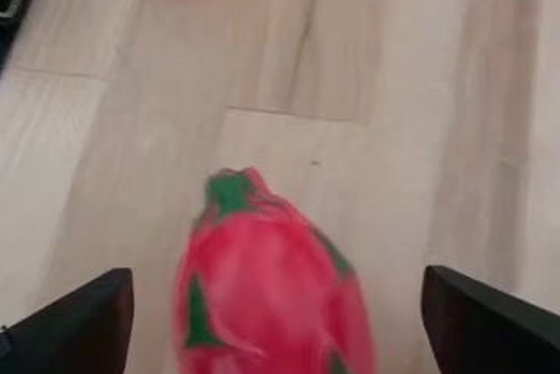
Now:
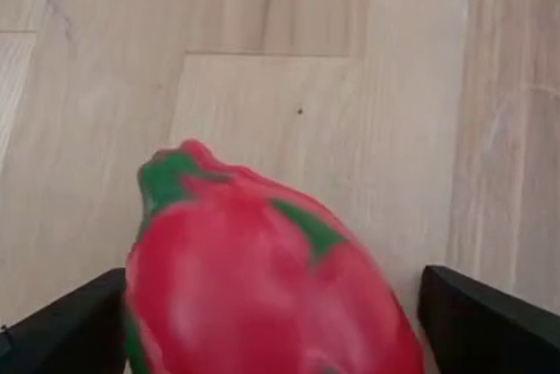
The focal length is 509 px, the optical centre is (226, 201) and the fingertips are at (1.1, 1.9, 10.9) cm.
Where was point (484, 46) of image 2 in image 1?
[462, 124]
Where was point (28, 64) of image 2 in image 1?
[98, 105]
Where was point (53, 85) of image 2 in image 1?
[118, 125]
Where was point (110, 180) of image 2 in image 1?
[158, 209]
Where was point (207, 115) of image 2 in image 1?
[241, 160]
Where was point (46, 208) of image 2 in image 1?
[104, 229]
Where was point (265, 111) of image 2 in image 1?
[289, 161]
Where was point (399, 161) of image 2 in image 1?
[392, 209]
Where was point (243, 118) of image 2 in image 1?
[271, 164]
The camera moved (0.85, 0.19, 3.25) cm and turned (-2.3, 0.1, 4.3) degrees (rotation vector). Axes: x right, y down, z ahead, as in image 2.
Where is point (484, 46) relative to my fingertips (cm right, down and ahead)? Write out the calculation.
In image 1: (462, 124)
Lens distortion: small
With the camera's turn undone = (462, 124) rotated by (2.3, -0.1, -4.3) degrees = (455, 85)
Disparity in y = 85 - 46 = 39 px
Pixels from centre = 85 - 201 = -116 px
Depth = (focal length * move down - pixels from centre * move ahead) / disparity = (509 * 0.19 - (-116) * 3.25) / 39 = (96.71 - (-377)) / 39 = 473.71 / 39 = 12.1 cm
Right of the camera = (x - centre x) * depth / focal length = (484 - 226) * 12.1 / 509 = 6.1 cm
Down from the camera = (y - centre y) * depth / focal length = (46 - 201) * 12.1 / 509 = -3.7 cm
Offset = (right, down, depth) - fingertips = (6.1, -3.7, 12.1) - (1.1, 1.9, 10.9) = (5.0, -5.6, 1.2) cm
Between the fingers? no
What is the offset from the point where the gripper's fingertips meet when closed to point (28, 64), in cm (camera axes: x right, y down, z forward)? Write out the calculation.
In image 1: (98, 105)
Lens distortion: small
With the camera's turn undone = (98, 105) rotated by (2.3, -0.1, -4.3) degrees = (88, 94)
Disparity in x = 88 - 28 = 60 px
Pixels from centre = 88 - 226 = -138 px
Depth = (focal length * move right - pixels from centre * move ahead) / disparity = (509 * 0.85 - (-138) * 3.25) / 60 = (432.65 - (-448.5)) / 60 = 881.15 / 60 = 14.7 cm
Right of the camera = (x - centre x) * depth / focal length = (28 - 226) * 14.7 / 509 = -5.7 cm
Down from the camera = (y - centre y) * depth / focal length = (64 - 201) * 14.7 / 509 = -4.0 cm
Offset = (right, down, depth) - fingertips = (-5.7, -4.0, 14.7) - (1.1, 1.9, 10.9) = (-6.8, -5.9, 3.8) cm
Between the fingers? no
